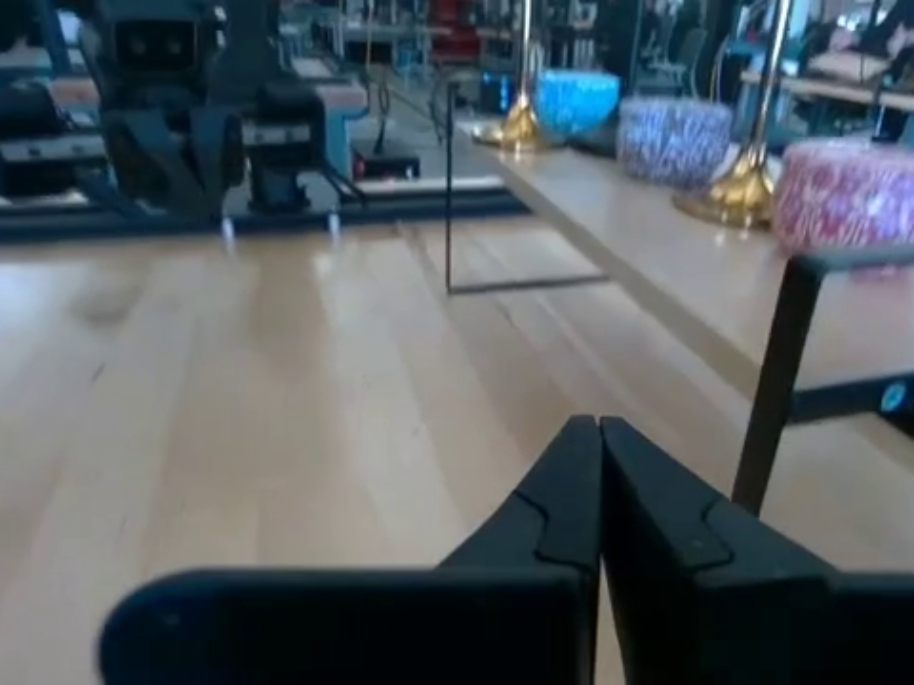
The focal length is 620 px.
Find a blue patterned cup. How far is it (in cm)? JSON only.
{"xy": [671, 126], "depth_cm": 31.6}
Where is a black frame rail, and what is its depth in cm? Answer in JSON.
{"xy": [903, 392], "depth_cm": 16.2}
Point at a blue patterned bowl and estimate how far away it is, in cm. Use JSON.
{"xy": [574, 94], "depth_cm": 43.3}
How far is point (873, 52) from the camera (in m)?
3.437
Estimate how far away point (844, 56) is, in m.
3.434
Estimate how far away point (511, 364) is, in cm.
44.4
